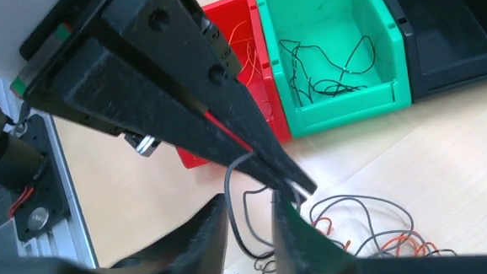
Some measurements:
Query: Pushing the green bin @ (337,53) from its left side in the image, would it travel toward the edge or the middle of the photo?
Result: the edge
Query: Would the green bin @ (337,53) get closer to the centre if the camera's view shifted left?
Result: no
